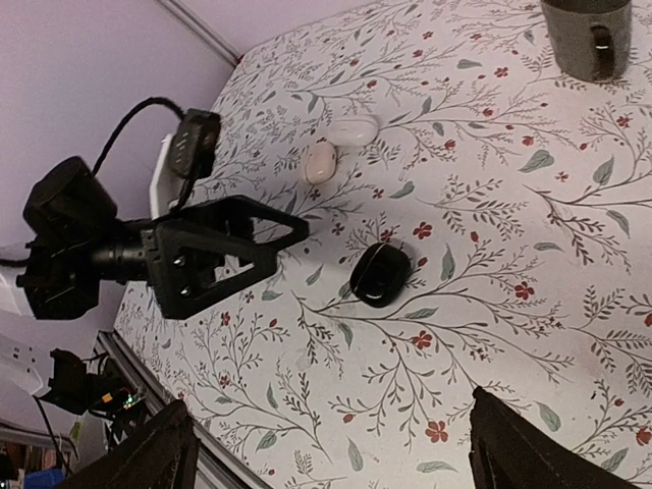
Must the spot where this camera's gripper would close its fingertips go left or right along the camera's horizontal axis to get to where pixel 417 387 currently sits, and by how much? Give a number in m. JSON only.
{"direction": "right", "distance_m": 0.068}

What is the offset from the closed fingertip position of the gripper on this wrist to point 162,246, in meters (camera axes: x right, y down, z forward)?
(-0.105, -0.050, 0.110)

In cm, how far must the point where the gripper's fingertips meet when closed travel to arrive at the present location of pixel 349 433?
19.9

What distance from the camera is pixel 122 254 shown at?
25.3 cm

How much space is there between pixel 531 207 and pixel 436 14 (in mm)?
338

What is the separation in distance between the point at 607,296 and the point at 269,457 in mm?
324

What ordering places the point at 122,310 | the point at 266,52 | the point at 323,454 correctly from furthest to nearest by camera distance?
the point at 266,52, the point at 122,310, the point at 323,454

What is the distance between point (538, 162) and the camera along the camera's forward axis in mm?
256

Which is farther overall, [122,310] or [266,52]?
[266,52]

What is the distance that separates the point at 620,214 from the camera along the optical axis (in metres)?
0.198

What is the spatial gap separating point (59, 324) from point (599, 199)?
0.879 m

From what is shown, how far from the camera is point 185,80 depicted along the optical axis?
722mm

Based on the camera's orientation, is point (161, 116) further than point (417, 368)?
Yes

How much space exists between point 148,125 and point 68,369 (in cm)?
53.0

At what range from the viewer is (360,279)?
28.9 cm

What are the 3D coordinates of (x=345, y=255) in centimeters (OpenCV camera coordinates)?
(1.8, 1.3, 33.8)

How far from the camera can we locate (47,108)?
497mm

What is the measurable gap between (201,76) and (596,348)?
89.3cm

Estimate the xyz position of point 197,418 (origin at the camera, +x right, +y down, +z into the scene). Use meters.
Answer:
(-0.159, 0.215, 0.367)

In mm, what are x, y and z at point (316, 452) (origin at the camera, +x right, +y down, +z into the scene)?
(-9, 186, 269)

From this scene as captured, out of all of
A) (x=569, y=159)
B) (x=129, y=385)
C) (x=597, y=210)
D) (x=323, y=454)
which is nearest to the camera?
(x=597, y=210)

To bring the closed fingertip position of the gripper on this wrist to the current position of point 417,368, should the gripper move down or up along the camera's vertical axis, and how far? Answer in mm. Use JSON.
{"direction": "down", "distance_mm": 46}

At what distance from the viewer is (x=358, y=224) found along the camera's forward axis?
34.3cm

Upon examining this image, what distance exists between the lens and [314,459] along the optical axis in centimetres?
26.6

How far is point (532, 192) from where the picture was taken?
25.1 cm

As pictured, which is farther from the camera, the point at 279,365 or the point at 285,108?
the point at 285,108

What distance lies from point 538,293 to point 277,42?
2.298ft
